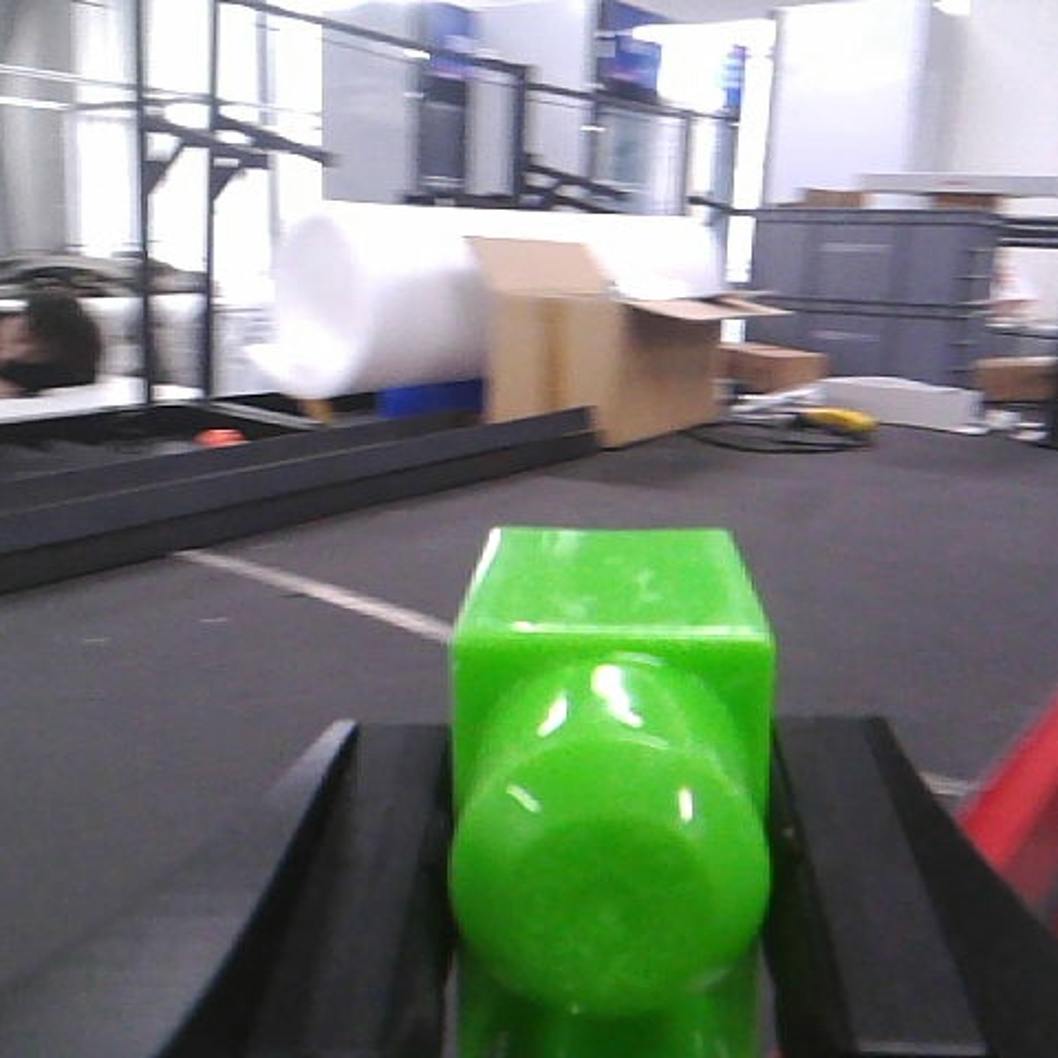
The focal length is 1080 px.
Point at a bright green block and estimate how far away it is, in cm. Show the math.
Position in the image: (611, 651)
Endpoints: (455, 792), (766, 795)
Size in the image = √((766 - 455)² + (795 - 792)²) = 311 px
True size ≈ 2.9 cm
Depth = focal length × true size / size in the image = 1080 × 2.9 / 311 = 10.1 cm
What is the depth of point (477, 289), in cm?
200.1
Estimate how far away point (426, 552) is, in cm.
122.5
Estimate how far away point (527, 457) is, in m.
1.684
